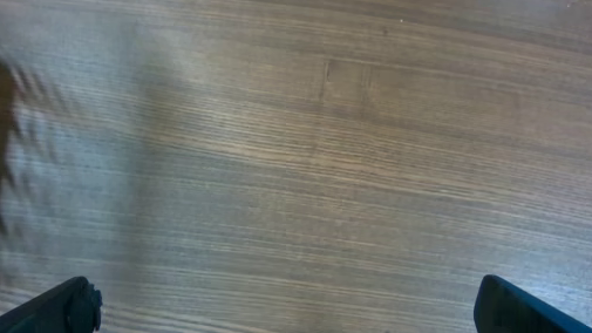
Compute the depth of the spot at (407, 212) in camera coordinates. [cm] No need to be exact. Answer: 30 cm
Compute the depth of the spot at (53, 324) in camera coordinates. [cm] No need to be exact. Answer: 8 cm
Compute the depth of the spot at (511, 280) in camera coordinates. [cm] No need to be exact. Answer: 30 cm
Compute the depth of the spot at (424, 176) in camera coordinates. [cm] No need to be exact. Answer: 31 cm
